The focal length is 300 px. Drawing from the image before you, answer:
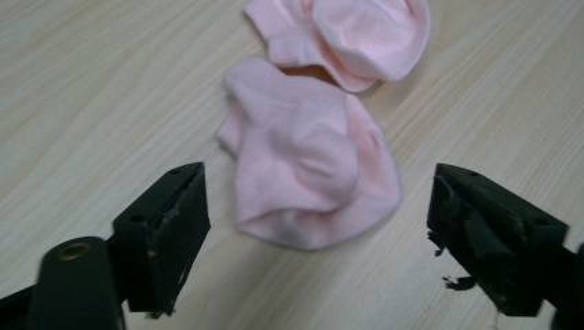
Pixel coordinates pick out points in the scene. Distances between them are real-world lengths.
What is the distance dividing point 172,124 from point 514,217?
158 millimetres

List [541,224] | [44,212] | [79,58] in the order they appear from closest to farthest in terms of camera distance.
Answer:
[541,224] → [44,212] → [79,58]

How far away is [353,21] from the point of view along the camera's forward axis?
17.2 centimetres

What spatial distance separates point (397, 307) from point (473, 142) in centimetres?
10.6

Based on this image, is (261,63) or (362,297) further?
(261,63)

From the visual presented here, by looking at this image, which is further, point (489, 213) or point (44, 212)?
point (44, 212)

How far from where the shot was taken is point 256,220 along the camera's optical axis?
0.155m

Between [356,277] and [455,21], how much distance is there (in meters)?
0.185

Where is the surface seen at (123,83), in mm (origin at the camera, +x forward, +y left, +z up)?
(172, 98, 48)

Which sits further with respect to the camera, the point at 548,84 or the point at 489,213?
the point at 548,84

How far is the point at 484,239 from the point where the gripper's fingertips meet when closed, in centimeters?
5.6

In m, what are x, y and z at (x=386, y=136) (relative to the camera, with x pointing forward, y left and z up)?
(0.175, -0.055, 0.017)

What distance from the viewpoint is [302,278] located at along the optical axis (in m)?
0.149

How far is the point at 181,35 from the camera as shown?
18.5 centimetres

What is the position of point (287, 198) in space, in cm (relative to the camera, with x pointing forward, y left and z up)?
(15.2, 0.3, -1.7)

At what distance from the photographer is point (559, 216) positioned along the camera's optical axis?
169 millimetres

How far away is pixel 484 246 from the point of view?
0.073 m

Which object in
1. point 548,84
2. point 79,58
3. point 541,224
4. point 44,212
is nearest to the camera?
point 541,224

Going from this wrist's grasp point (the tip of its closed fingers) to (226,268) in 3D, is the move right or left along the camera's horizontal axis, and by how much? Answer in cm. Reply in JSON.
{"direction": "left", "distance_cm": 4.2}

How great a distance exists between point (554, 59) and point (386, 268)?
0.617 feet

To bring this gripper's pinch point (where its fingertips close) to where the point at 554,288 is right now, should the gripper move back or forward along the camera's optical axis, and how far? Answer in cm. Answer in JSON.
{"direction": "back", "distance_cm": 5.0}

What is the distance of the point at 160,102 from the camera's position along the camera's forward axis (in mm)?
170

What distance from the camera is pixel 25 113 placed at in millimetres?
162

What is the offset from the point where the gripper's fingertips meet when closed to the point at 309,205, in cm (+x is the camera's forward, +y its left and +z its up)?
(3.7, 0.1, -1.3)

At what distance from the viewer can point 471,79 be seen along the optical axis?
0.192m

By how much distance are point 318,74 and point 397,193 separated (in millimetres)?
83
